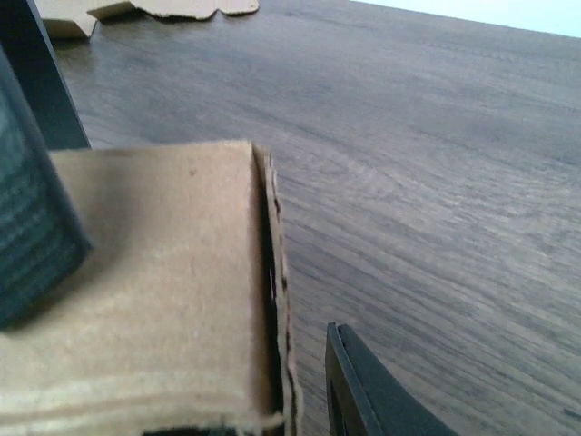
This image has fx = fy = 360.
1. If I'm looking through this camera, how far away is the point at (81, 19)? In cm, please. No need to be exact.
Approximately 39 cm.
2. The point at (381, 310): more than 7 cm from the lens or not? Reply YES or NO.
YES.
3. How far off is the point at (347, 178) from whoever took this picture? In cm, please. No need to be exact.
Approximately 20 cm.
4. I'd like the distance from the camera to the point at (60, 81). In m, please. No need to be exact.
Approximately 0.09 m.
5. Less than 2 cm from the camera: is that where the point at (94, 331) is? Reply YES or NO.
NO.
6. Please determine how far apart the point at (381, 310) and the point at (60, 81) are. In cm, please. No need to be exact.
Approximately 13 cm.
